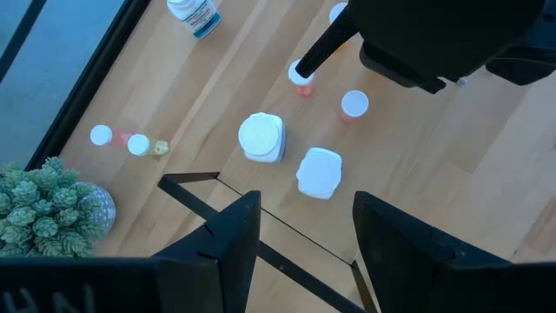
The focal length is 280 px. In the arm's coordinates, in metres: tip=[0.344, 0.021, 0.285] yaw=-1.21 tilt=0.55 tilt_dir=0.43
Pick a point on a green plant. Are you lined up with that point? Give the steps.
Green plant: at (48, 209)
Where the gripper would land: (298, 214)
Error right in the picture ≈ -0.282 m
Error up in the picture ≈ 0.007 m
Picture right, in the arm's axes = (cos(yaw), sin(yaw)) = (cos(-1.21), sin(-1.21)) = (0.353, -0.936)
Picture up, in the arm's axes = (-sin(yaw), cos(yaw)) = (0.936, 0.353)
Move = error right × picture right + error up × picture up = -0.282 × (0.353, -0.936) + 0.007 × (0.936, 0.353) = (-0.093, 0.266) m
Goal = tip + move = (0.344, 0.021) + (-0.093, 0.266) = (0.251, 0.287) m
Distance to move = √((-0.093)² + 0.266²) = 0.282 m
Lined up (within 0.02 m)? 0.282 ≥ 0.02, so no
